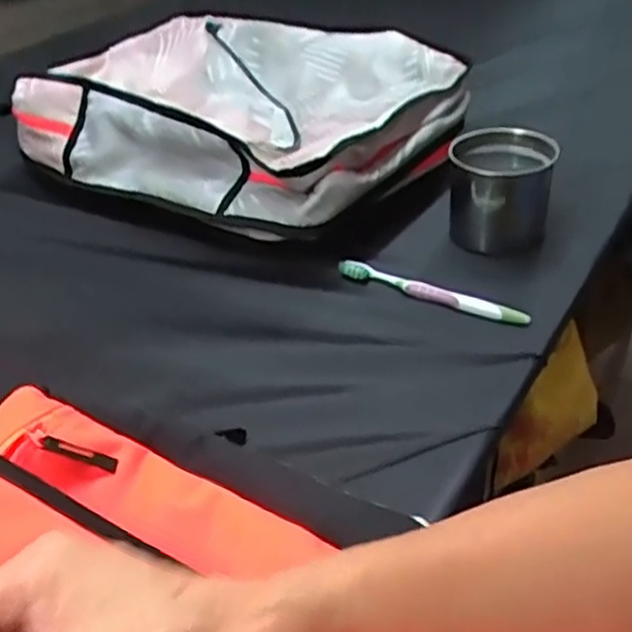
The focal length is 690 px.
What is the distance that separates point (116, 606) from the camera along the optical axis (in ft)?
0.792

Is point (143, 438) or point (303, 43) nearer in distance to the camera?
point (143, 438)

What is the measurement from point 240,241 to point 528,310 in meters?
0.302

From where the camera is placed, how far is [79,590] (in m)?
0.247

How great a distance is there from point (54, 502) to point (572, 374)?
641 mm

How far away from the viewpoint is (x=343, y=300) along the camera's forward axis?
0.640 meters

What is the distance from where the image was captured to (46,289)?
2.319 feet

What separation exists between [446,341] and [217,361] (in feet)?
0.647

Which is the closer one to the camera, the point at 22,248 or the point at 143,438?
the point at 143,438

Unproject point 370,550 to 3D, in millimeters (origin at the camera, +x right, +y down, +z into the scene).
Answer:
(21, 91, 269)

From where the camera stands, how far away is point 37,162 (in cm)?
84.9

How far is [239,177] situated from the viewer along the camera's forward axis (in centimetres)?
70.7

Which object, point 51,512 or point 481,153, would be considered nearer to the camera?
point 51,512

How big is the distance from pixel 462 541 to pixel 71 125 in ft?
2.320

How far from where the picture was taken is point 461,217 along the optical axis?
2.627ft

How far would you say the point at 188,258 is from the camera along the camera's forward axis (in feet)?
2.416

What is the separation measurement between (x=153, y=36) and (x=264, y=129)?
294 millimetres

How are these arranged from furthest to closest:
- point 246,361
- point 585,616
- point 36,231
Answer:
point 36,231, point 246,361, point 585,616

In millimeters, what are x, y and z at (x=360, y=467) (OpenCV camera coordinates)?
(32, 108, 491)

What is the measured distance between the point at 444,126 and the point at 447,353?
1.173ft

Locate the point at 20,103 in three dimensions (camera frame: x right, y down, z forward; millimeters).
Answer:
(-352, -254, 823)

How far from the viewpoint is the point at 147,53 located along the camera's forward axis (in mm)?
956

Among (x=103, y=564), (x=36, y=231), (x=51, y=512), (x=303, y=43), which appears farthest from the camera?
(x=303, y=43)
